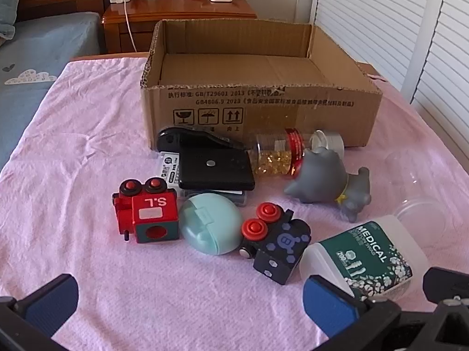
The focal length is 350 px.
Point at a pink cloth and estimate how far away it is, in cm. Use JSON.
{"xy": [162, 308], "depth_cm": 23.9}
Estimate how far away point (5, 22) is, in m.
0.842
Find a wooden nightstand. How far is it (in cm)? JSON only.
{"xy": [144, 11], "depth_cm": 94.7}
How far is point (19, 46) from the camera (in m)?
0.832
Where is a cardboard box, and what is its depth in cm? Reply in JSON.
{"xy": [240, 90], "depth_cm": 31.2}
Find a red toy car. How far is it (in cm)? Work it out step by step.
Location: (144, 207)
Edge pixels: (115, 212), (176, 207)
Span in the image = √((176 - 115)² + (212 - 207)²) = 61 px
Real span ≈ 5.0 cm
Distance = focal length × real span / span in the image = 350 × 5.0 / 61 = 28.7 cm
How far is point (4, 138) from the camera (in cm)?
53.3
